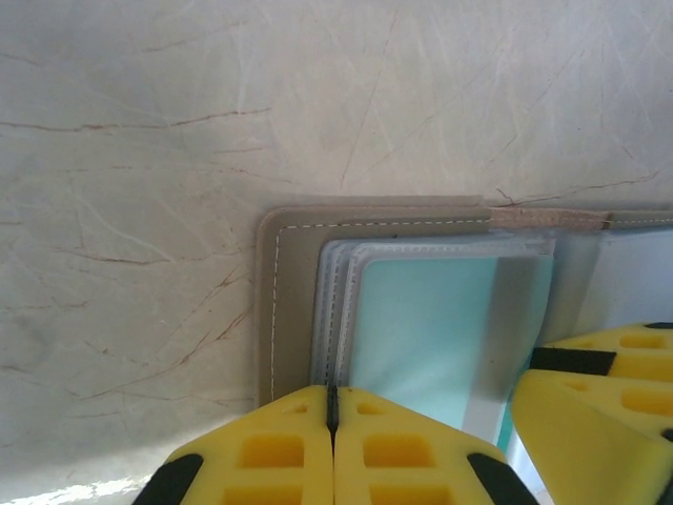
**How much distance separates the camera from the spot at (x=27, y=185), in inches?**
approx. 2.5 inches

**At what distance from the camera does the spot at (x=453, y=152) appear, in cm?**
approx. 9.5 centimeters

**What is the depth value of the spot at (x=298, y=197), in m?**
approx. 0.083 meters

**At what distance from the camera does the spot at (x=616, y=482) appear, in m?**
approx. 0.080 meters

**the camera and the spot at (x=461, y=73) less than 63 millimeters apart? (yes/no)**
no

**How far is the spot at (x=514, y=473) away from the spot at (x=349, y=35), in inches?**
approx. 3.1 inches

